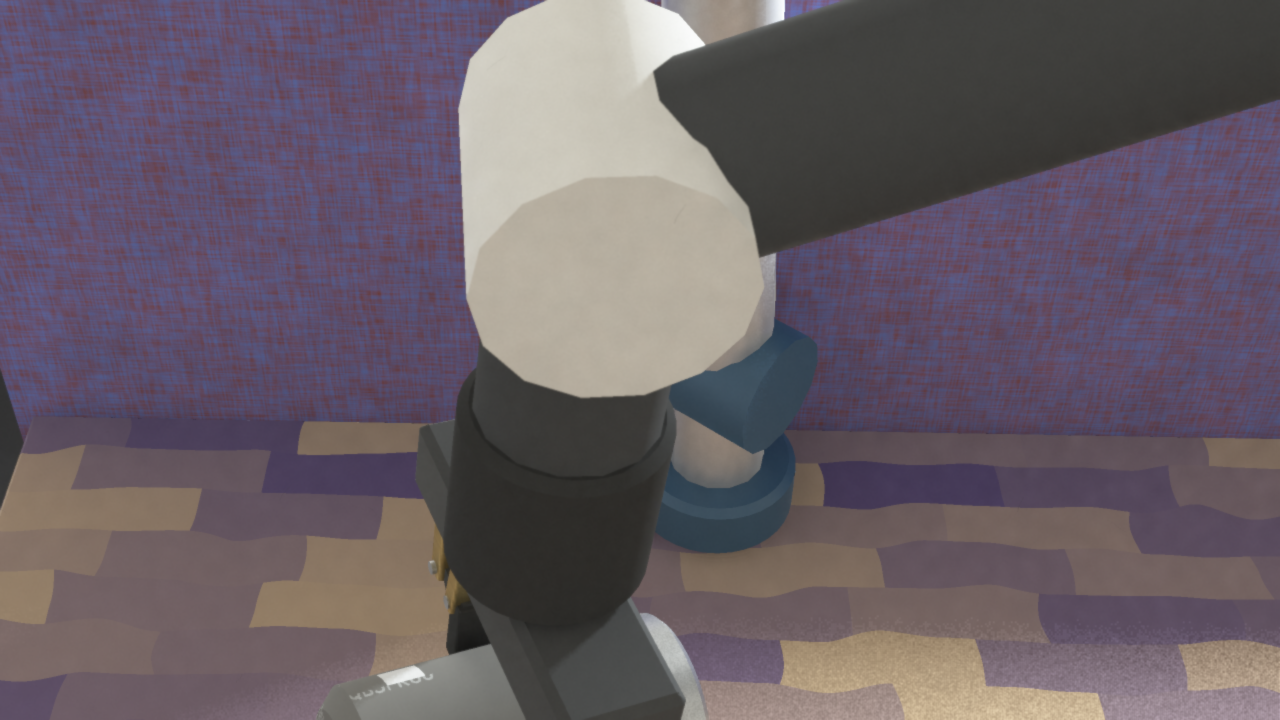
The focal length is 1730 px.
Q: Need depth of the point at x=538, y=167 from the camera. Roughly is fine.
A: 36 centimetres.
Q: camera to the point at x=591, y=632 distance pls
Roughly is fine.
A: 47 centimetres.
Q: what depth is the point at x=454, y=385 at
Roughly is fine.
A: 96 centimetres.
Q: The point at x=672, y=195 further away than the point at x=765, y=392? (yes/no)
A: No.
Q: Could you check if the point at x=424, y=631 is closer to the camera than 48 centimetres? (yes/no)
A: No.
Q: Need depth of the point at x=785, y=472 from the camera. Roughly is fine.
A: 91 centimetres.
